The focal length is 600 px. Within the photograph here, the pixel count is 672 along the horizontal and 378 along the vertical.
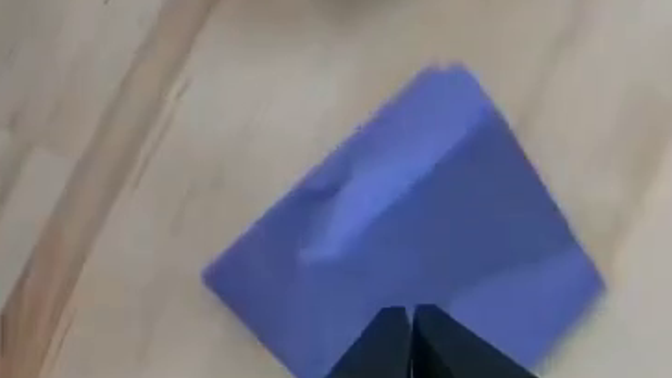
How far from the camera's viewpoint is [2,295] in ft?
0.425

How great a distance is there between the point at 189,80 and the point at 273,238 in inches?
1.57

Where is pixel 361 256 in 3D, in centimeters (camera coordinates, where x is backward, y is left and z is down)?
(-14.3, -0.6, 1.6)

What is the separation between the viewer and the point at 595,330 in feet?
0.514

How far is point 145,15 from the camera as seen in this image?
13.6 cm

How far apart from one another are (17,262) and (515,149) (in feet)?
0.389

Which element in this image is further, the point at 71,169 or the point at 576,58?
the point at 576,58

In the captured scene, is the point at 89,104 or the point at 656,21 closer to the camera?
the point at 89,104

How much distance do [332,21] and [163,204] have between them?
0.058m

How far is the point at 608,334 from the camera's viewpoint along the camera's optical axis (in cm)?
15.8

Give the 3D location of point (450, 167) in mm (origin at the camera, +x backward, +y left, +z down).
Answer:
(-148, -29, -5)

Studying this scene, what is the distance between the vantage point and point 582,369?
0.156m

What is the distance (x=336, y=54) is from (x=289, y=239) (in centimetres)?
4.5

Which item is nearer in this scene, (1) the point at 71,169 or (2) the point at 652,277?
(1) the point at 71,169

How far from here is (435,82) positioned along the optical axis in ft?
0.488

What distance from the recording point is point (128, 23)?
0.445ft

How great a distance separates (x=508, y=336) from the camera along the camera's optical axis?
15.1 cm

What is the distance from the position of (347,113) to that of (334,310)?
47mm

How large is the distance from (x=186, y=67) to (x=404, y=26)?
0.052 meters

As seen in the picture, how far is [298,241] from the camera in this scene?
0.463 feet

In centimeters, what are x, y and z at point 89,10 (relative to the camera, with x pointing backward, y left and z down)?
(-13.4, 5.3, -3.8)
